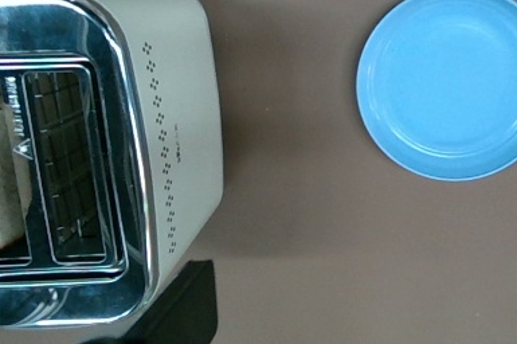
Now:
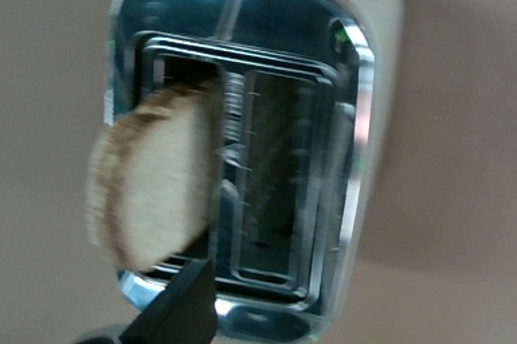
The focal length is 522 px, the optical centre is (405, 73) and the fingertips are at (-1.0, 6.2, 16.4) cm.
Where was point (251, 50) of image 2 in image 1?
[18, 55]
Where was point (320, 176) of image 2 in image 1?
[107, 154]
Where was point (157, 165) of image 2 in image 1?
out of view
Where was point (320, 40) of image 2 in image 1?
[71, 35]
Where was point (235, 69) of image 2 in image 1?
[10, 74]
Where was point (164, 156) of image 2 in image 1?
out of view
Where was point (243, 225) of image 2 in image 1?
[66, 219]
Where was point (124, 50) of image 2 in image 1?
out of view
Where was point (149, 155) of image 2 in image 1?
out of view
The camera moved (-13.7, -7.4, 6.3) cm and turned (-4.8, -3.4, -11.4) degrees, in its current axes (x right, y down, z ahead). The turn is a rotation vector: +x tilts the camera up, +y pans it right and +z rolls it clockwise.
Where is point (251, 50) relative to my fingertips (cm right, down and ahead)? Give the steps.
In image 1: (18, 55)
Lens distortion: small
Without the rotation = (18, 55) rotated by (4.8, 3.4, 11.4) degrees = (75, -58)
Shift in x = 75 - 251 = -176 px
Pixels from centre = 75 - 405 = -330 px
Depth = (focal length · move right - pixels from centre · move ahead) / shift = (522 · (-13.7) - (-330) · 6.3) / (-176) = (-7151.4 - (-2079)) / (-176) = -5072.4 / (-176) = 28.8 cm
Right of the camera = (x - centre x) · depth / focal length = (251 - 405) · 28.8 / 522 = -8.5 cm
Down from the camera = (y - centre y) · depth / focal length = (50 - 73) · 28.8 / 522 = -1.3 cm
From the fingertips = (right, down, depth) - fingertips = (-8.5, -1.3, 28.8) - (-1.0, 6.2, 16.4) = (-7.5, -7.5, 12.4) cm
Between the fingers? no
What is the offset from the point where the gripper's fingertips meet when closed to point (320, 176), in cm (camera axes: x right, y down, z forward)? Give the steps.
In image 1: (107, 154)
Lens distortion: small
Without the rotation = (107, 154) rotated by (4.8, 3.4, 11.4) degrees = (142, 53)
Shift in x = 142 - 320 = -178 px
Pixels from centre = 142 - 405 = -263 px
Depth = (focal length · move right - pixels from centre · move ahead) / shift = (522 · (-13.7) - (-263) · 6.3) / (-178) = (-7151.4 - (-1656.9)) / (-178) = -5494.5 / (-178) = 30.9 cm
Right of the camera = (x - centre x) · depth / focal length = (320 - 405) · 30.9 / 522 = -5.0 cm
Down from the camera = (y - centre y) · depth / focal length = (176 - 73) · 30.9 / 522 = 6.1 cm
From the fingertips = (right, down, depth) - fingertips = (-5.0, 6.1, 30.9) - (-1.0, 6.2, 16.4) = (-4.0, -0.1, 14.5) cm
Between the fingers? no
